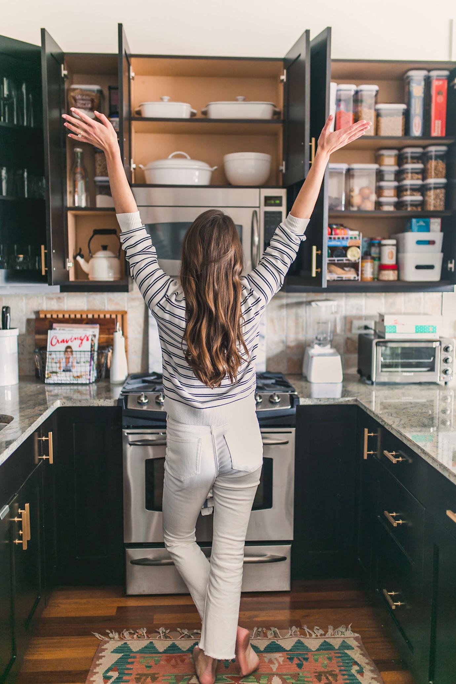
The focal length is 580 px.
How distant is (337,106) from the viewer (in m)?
2.80

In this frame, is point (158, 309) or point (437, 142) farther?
point (437, 142)

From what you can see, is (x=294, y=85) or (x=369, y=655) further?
(x=294, y=85)

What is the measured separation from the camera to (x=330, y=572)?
2.67 metres

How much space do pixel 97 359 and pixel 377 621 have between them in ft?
5.74

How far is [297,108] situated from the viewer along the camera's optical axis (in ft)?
8.66

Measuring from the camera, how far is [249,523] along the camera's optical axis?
2592mm

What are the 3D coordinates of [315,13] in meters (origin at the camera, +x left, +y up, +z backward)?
(-0.45, 1.68, -2.97)

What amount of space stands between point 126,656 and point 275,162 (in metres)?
2.39

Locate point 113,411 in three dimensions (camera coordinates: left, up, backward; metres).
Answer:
(0.51, -0.31, -2.56)

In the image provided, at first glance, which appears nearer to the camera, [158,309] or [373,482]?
[158,309]

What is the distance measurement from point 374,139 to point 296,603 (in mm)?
2168

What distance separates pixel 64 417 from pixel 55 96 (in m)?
1.45

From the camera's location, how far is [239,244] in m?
1.66

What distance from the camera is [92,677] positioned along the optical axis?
2.03 meters

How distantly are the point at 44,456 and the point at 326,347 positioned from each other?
145cm

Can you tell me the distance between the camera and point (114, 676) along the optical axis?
80.1 inches

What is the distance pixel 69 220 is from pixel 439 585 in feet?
7.32

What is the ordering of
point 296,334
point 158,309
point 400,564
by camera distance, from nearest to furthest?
point 158,309, point 400,564, point 296,334

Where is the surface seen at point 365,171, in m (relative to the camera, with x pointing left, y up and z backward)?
(-0.68, 0.84, -2.88)

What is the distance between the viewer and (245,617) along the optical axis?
7.87 ft

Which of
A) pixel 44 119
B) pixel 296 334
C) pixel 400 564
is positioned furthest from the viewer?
pixel 296 334

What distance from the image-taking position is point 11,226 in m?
2.75
